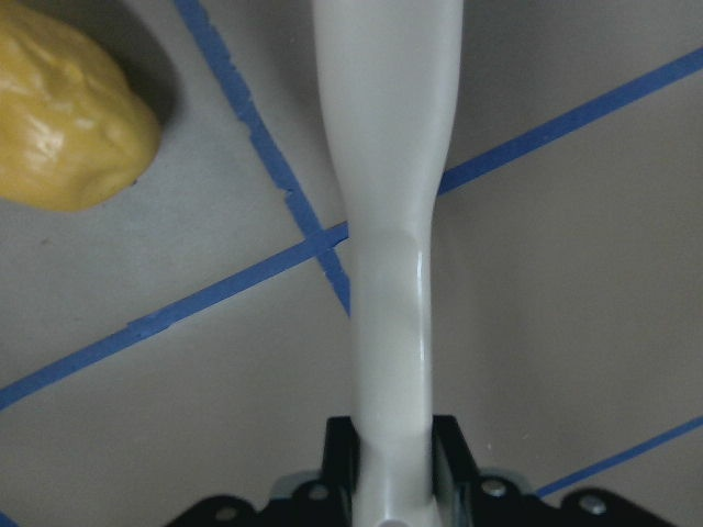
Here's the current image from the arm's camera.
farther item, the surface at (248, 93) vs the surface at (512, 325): surface at (512, 325)
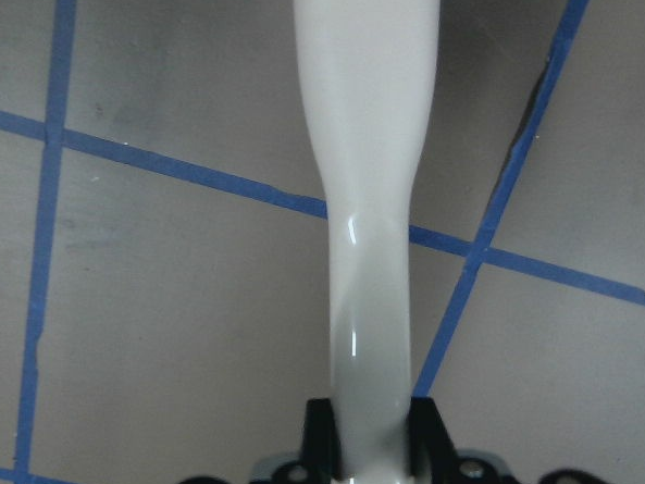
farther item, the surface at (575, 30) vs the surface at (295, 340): surface at (295, 340)
